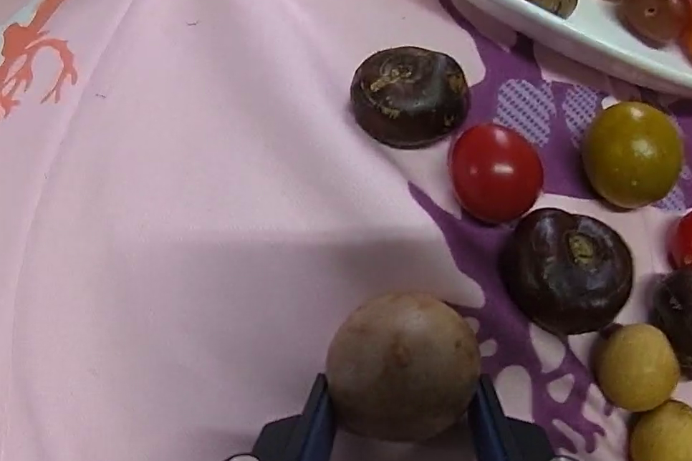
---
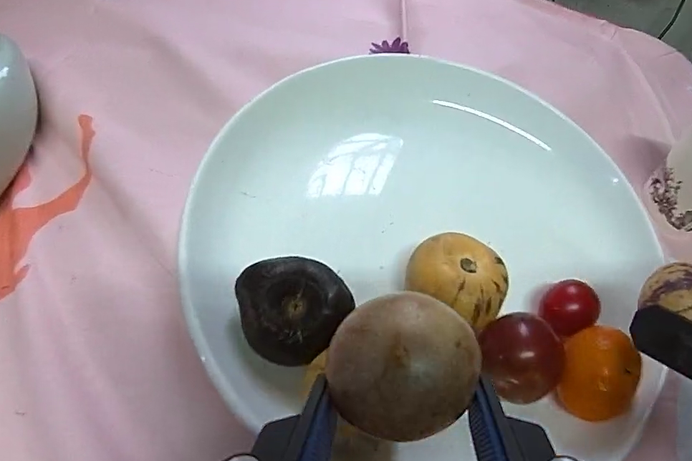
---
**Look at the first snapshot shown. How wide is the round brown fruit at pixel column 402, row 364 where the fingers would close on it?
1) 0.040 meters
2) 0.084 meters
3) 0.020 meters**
1

